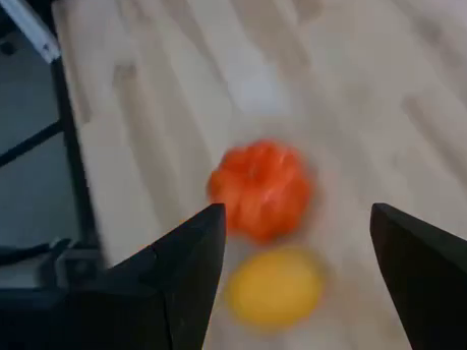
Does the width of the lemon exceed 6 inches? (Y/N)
N
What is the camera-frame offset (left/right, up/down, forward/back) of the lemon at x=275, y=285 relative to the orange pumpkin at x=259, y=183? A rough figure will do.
0 inches right, then 3 inches down, then 1 inch back
